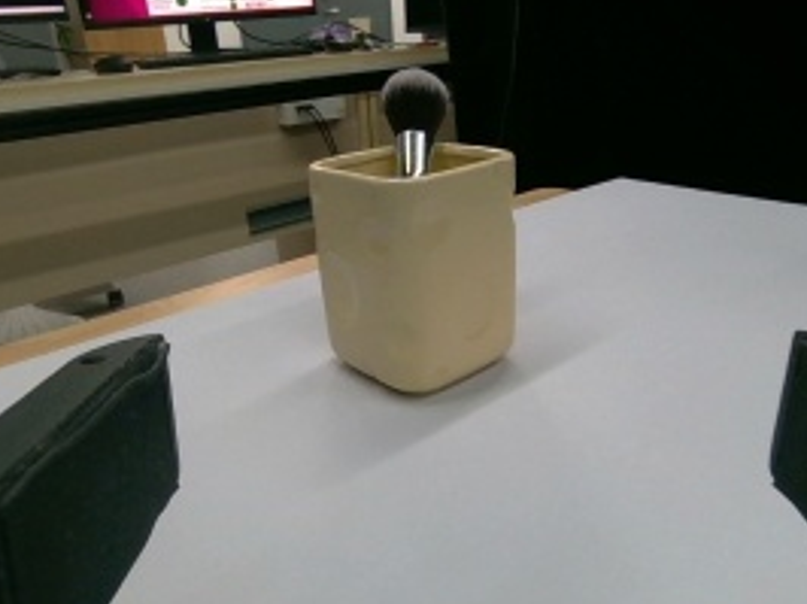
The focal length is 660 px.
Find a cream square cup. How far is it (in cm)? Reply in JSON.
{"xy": [417, 235], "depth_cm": 28.9}
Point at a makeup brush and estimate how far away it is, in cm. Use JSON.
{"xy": [417, 95], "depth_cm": 34.2}
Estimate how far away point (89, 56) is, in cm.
172.8
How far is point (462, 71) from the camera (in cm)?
148.6
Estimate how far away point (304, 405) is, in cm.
33.2
